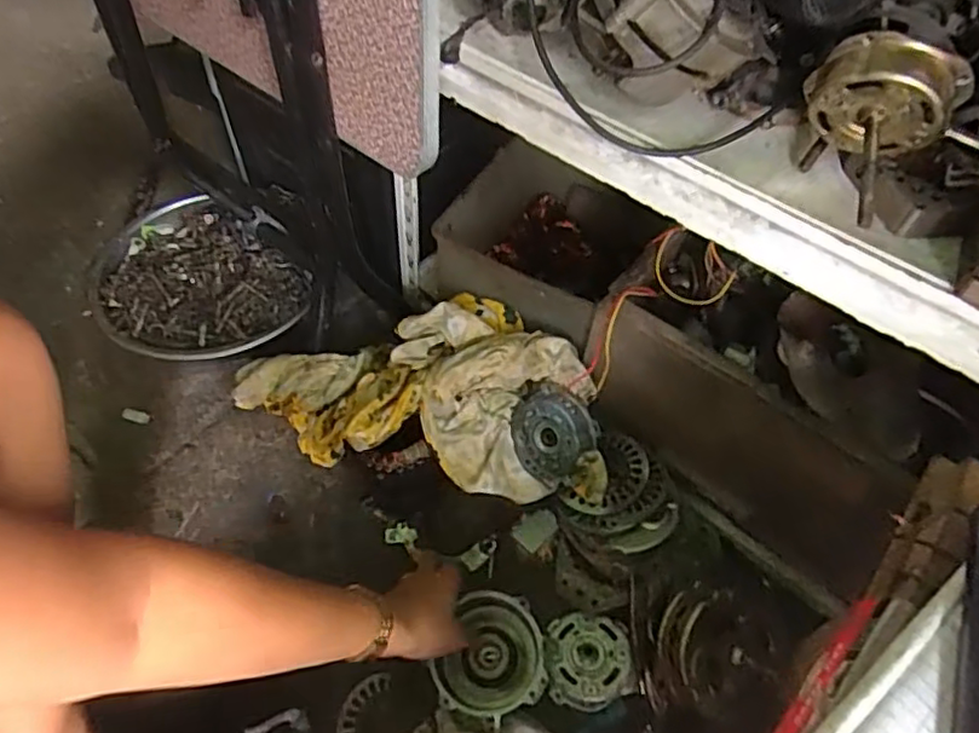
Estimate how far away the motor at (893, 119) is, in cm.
41.9
